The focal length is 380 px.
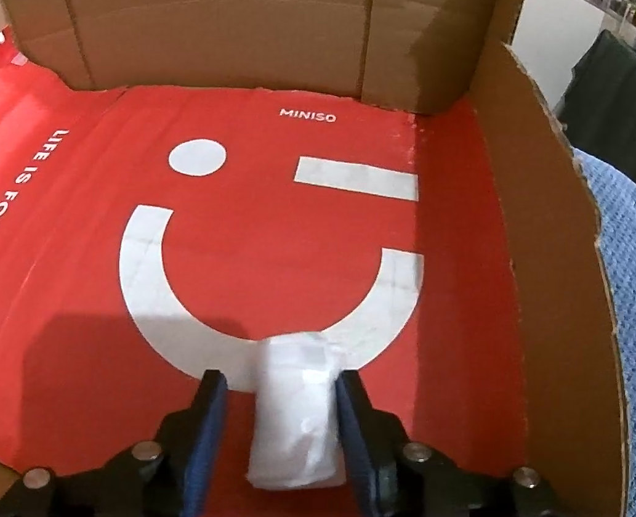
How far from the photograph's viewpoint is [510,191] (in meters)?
0.144

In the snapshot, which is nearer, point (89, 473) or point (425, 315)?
point (89, 473)

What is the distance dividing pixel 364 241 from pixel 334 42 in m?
0.129

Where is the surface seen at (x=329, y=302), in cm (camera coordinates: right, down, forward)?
(0.5, 1.7, 15.0)

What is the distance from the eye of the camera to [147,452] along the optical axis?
71mm

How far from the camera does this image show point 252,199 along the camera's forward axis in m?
0.180

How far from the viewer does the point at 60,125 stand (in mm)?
216

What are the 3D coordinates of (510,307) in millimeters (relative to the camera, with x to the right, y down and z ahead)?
(71, 17, 126)

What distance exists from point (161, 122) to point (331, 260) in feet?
0.476

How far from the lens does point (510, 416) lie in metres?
0.104

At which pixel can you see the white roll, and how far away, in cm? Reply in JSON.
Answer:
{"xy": [294, 413], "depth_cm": 10.4}

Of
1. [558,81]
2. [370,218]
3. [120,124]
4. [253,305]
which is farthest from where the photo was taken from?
[558,81]

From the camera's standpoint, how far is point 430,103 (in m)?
0.223

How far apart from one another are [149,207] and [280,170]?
70 millimetres

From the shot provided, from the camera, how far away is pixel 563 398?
82 millimetres

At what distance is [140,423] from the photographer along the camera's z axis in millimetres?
112

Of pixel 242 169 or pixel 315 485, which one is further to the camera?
pixel 242 169

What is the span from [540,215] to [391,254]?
0.230 ft
